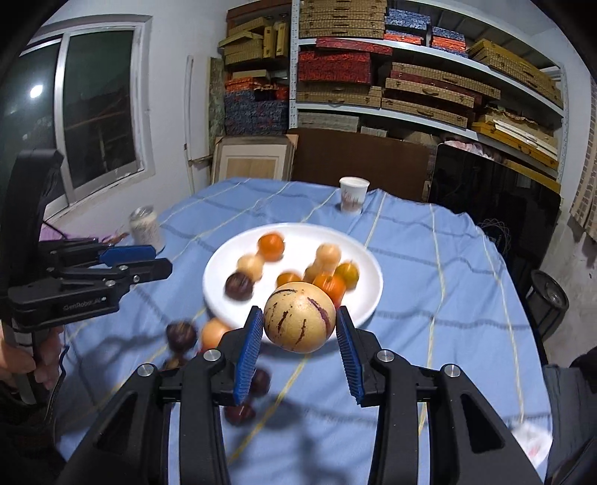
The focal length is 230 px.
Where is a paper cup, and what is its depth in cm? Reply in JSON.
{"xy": [353, 187], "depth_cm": 52.0}
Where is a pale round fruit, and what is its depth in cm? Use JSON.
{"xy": [299, 315], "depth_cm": 10.9}
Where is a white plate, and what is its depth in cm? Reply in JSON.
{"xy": [303, 240], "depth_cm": 42.0}
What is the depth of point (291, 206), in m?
0.600
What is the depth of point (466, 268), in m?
0.371
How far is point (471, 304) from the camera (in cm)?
30.0
